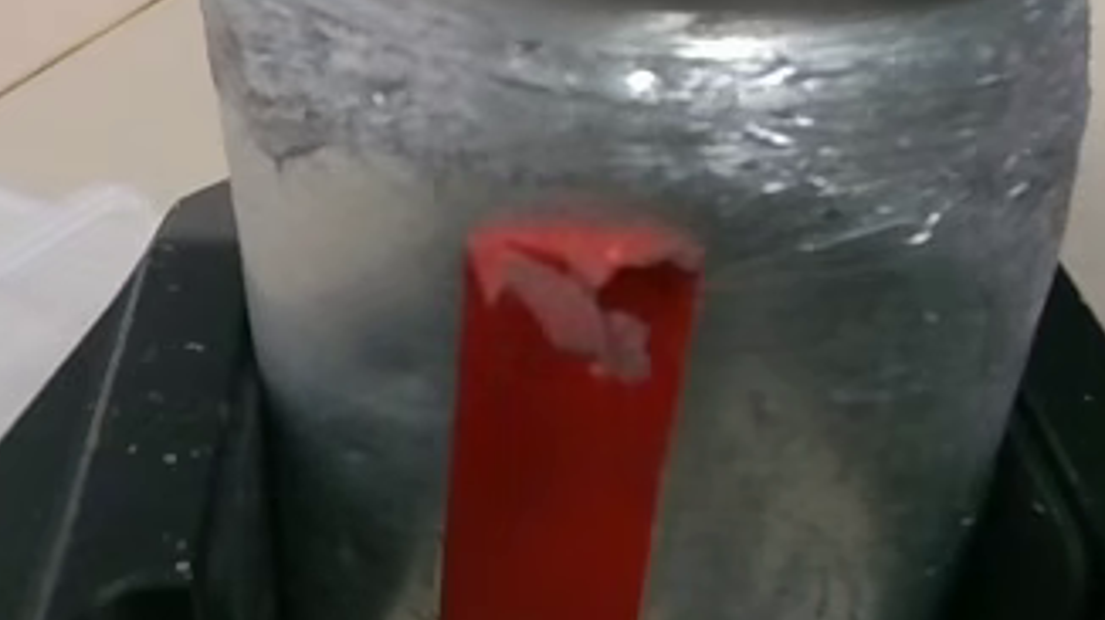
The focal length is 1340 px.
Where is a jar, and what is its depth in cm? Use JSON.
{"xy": [655, 323], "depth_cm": 5.6}
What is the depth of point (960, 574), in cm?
6.9
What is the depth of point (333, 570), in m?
0.069
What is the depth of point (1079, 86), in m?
0.062
